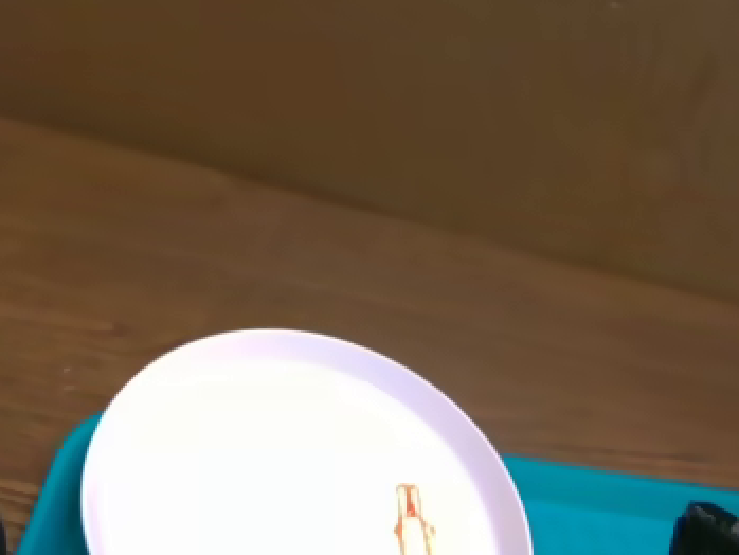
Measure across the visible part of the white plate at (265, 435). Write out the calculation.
Real size: about 18.4 cm
Opposite edges: (83, 499), (519, 499)
Size in the image = 519 - 83 = 436 px
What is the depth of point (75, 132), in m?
0.59
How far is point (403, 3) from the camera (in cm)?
52.4
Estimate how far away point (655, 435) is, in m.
0.43
